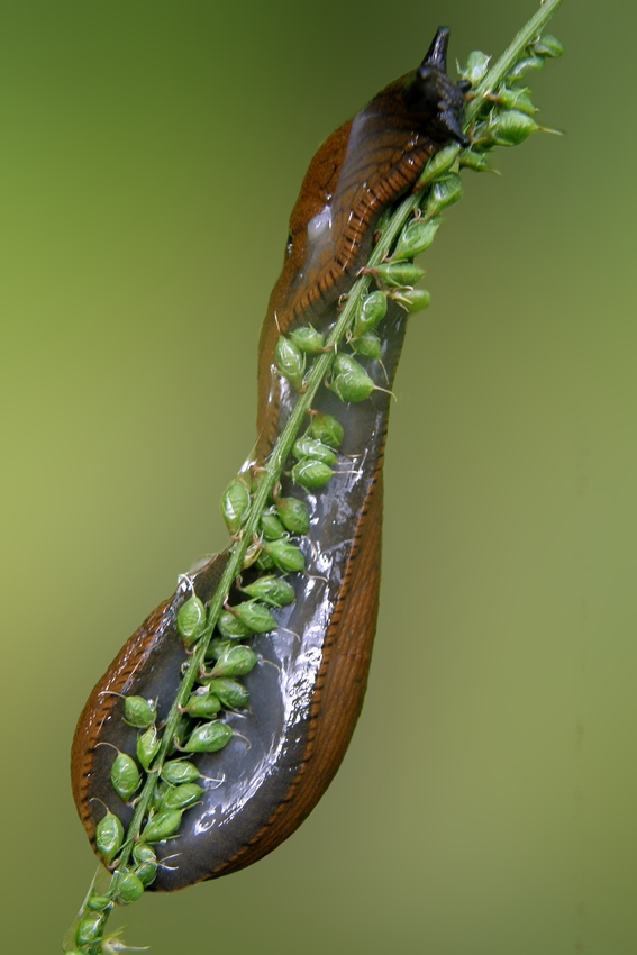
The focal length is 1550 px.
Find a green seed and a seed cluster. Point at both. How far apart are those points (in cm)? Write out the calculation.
Green seed: pixel (235, 505), depth ≈ 16.9 cm
Seed cluster: pixel (282, 521), depth ≈ 17.1 cm
Difference in the image plane ≈ 0.5 cm
Depth difference = 17.1 − 16.9 = 0.2 cm
Total distance = √(difference in the image plane² + depth difference²) = √(0.5² + 0.2²) = 0.5 cm
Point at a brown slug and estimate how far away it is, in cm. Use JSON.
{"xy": [335, 540], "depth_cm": 17.3}
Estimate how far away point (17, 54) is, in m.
0.197
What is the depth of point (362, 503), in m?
0.173
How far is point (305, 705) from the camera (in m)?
0.172
